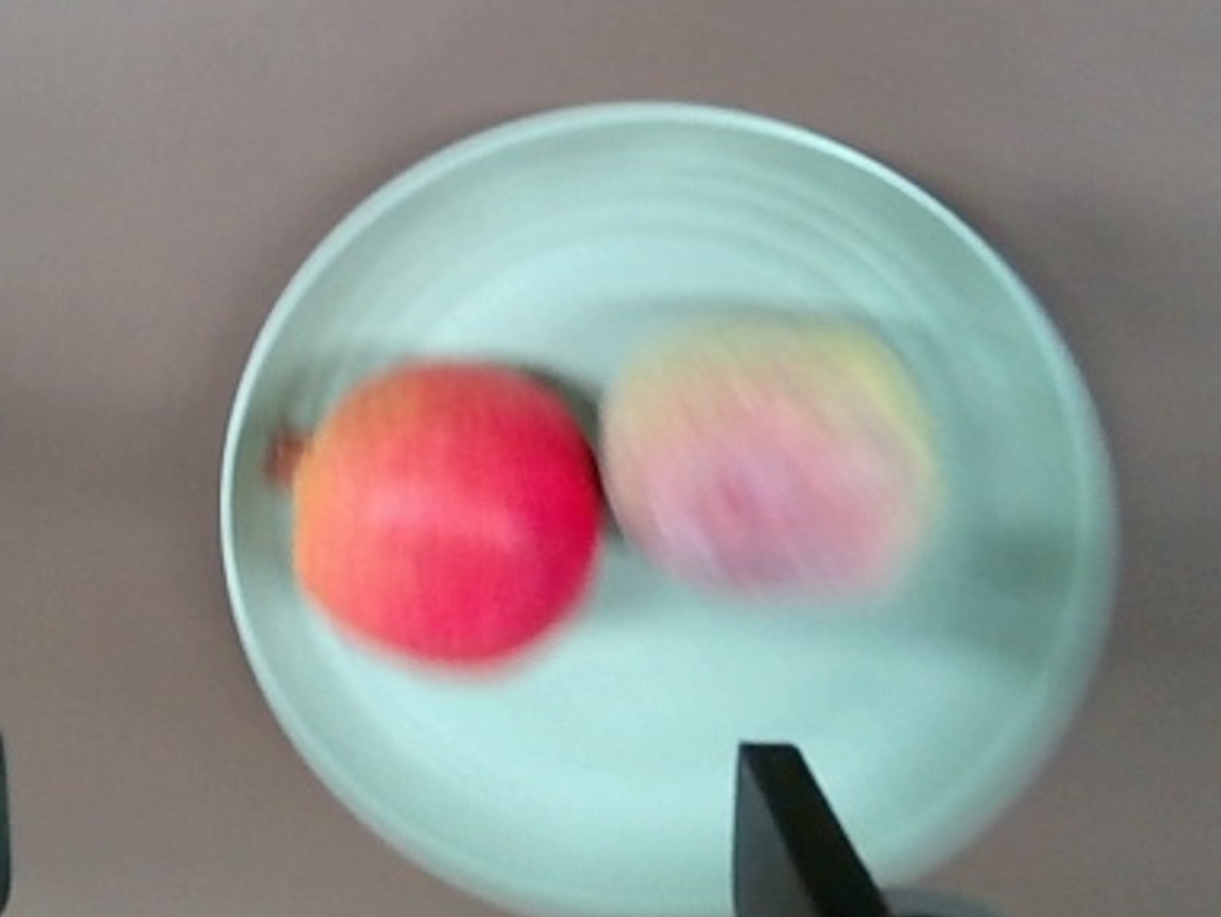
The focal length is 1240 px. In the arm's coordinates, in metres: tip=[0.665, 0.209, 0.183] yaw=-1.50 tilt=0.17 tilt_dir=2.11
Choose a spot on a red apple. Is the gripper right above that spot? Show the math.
Red apple: pixel (445, 487)
Going straight down, the gripper lands at: (493, 474)
Offset right in the picture ~ -0.011 m
Offset up in the picture ~ -0.002 m
Picture right, in the arm's axes = (cos(yaw), sin(yaw)) = (cos(-1.50), sin(-1.50)) = (0.071, -0.997)
Picture up, in the arm's axes = (-sin(yaw), cos(yaw)) = (0.997, 0.071)
Move = offset right * picture right + offset up * picture up = -0.011 * (0.071, -0.997) + (-0.002) * (0.997, 0.071) = (-0.003, 0.011) m
Goal = tip + move = (0.665, 0.209) + (-0.003, 0.011) = (0.662, 0.220) m
Distance to move = sqrt((-0.003)**2 + 0.011**2) = 0.011 m
Lined up (within 0.02 m)? 0.011 < 0.02, so yes
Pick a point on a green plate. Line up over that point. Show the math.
Green plate: pixel (560, 784)
Going straight down, the gripper lands at: (493, 474)
Offset right in the picture ~ 0.012 m
Offset up in the picture ~ -0.111 m
Picture right, in the arm's axes = (cos(yaw), sin(yaw)) = (cos(-1.50), sin(-1.50)) = (0.071, -0.997)
Picture up, in the arm's axes = (-sin(yaw), cos(yaw)) = (0.997, 0.071)
Move = offset right * picture right + offset up * picture up = 0.012 * (0.071, -0.997) + (-0.111) * (0.997, 0.071) = (-0.110, -0.020) m
Goal = tip + move = (0.665, 0.209) + (-0.110, -0.020) = (0.555, 0.189) m
Distance to move = sqrt((-0.110)**2 + (-0.020)**2) = 0.112 m
Lined up to begin with (within 0.02 m)? 0.112 >= 0.02, so no
